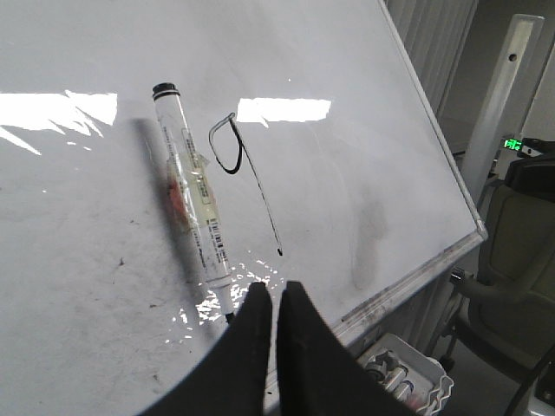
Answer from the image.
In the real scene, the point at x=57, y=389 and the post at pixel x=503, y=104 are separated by 639 mm, point to point.
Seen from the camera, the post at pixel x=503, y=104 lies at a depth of 618 mm.
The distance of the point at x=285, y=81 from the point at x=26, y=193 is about 243 mm.
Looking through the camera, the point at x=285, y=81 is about 378 mm away.
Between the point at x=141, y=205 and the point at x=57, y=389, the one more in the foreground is the point at x=57, y=389.
